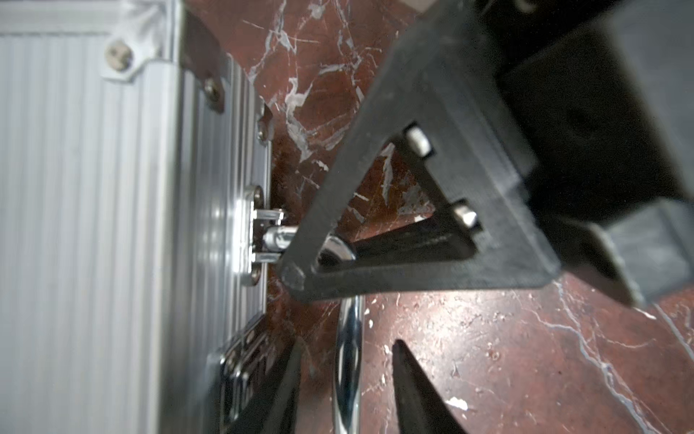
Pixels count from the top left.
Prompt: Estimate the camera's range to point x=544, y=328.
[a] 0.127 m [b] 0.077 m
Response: [a]

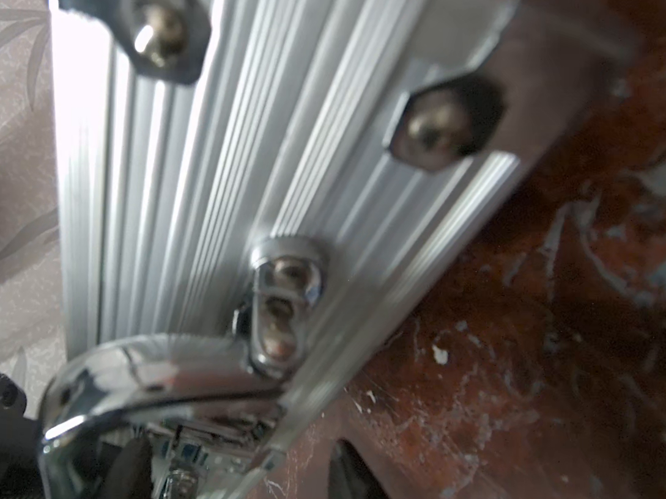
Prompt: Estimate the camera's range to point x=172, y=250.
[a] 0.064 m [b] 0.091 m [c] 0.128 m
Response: [a]

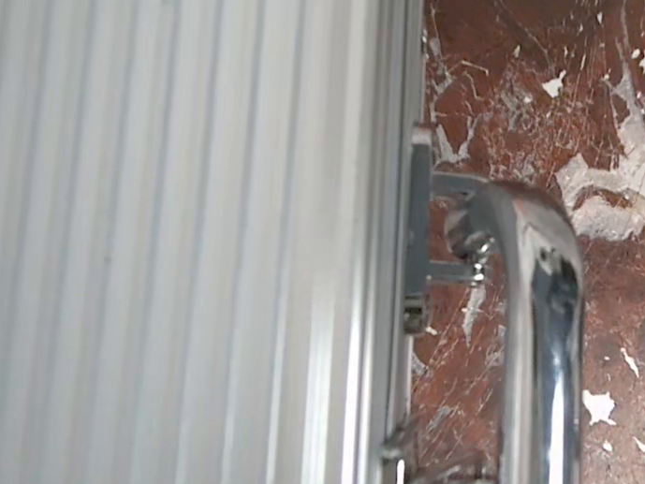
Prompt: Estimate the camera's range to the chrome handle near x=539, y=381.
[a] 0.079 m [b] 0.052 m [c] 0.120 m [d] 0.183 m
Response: [a]

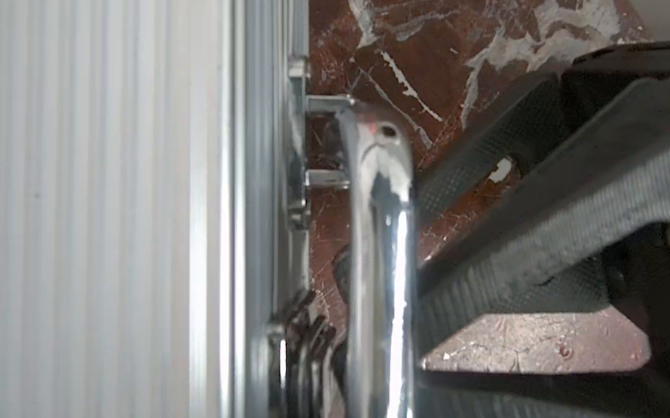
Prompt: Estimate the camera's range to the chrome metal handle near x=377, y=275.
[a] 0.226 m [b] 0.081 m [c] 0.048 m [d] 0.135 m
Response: [b]

